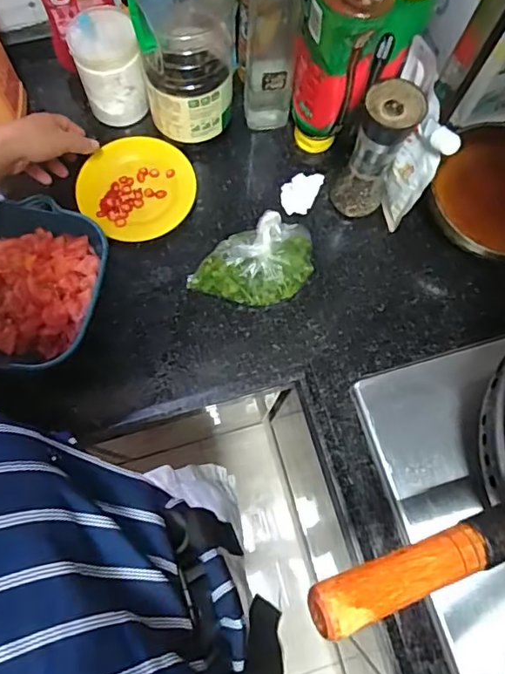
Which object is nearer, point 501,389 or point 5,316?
point 501,389

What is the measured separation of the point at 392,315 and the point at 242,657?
38.7 centimetres

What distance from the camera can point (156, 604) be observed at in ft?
1.094

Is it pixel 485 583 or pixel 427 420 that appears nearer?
pixel 427 420

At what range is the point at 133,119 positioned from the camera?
690 millimetres

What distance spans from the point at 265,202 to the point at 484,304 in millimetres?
291

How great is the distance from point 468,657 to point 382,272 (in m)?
0.613

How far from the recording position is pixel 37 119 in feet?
1.804

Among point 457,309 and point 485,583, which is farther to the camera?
point 485,583

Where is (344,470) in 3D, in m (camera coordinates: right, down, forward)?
(0.097, 0.139, 0.587)

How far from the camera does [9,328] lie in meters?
0.578

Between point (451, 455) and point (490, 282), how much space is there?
0.726 feet

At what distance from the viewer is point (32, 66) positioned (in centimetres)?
70.4

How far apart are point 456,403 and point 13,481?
0.467m

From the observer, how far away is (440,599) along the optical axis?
877 millimetres

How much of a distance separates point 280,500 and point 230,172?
0.892m

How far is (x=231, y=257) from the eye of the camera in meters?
0.592

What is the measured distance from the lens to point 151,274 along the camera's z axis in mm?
633

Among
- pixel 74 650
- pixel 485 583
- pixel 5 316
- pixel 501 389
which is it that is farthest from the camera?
pixel 485 583

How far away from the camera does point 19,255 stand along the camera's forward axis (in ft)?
1.879

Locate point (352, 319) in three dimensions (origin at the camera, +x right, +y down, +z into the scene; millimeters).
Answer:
(117, -23, 635)

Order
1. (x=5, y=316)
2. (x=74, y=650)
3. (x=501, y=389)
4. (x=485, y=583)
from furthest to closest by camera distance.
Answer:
(x=485, y=583), (x=5, y=316), (x=501, y=389), (x=74, y=650)

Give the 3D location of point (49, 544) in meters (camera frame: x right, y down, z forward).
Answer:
(-0.096, 0.096, 0.257)
